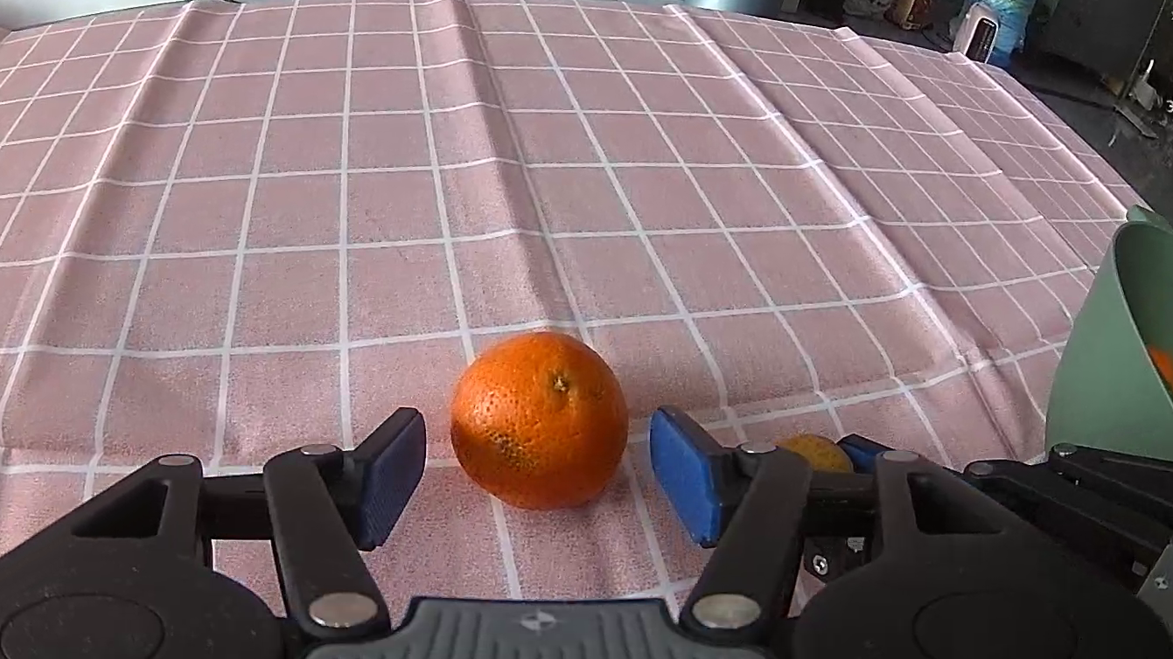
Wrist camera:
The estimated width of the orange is 4.5 cm.
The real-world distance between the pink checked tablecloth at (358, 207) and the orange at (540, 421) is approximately 13.4 cm.
